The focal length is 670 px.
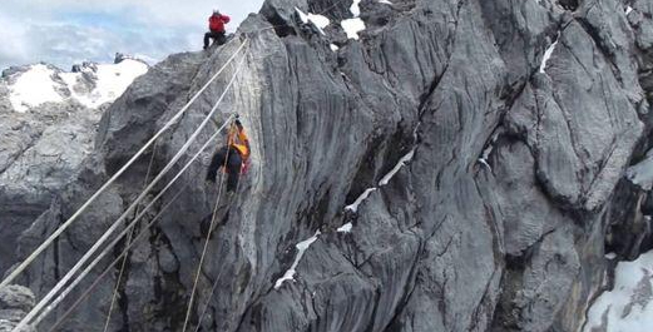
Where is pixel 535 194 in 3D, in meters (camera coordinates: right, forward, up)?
(9.09, 29.30, -1.25)

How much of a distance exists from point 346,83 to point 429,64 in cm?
473

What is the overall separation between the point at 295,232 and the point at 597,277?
61.9ft

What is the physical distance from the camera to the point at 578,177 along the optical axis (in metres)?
29.6

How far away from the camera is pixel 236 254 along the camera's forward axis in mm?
17285

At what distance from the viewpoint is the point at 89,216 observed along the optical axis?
18.2 m

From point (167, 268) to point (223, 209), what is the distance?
255 centimetres

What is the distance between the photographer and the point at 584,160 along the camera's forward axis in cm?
2996

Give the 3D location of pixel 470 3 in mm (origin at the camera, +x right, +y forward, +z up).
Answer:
(6077, 28278, 6874)

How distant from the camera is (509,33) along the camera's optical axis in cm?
2872

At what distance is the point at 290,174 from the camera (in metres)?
19.5

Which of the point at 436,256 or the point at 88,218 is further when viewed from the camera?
the point at 436,256

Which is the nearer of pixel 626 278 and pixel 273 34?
pixel 273 34

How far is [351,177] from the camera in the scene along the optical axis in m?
23.4

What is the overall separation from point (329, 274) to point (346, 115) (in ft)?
17.0

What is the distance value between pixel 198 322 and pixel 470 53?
51.6 ft

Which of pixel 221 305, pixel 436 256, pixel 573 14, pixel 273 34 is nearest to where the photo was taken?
pixel 221 305

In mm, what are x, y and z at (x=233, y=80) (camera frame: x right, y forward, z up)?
(-2608, 18729, 2395)

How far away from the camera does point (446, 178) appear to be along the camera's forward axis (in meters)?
26.2

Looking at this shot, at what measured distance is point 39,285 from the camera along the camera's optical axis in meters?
19.3

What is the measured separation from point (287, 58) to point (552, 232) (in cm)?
1566

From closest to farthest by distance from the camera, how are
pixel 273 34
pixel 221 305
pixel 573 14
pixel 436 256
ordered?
pixel 221 305 → pixel 273 34 → pixel 436 256 → pixel 573 14

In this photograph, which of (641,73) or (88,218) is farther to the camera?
(641,73)
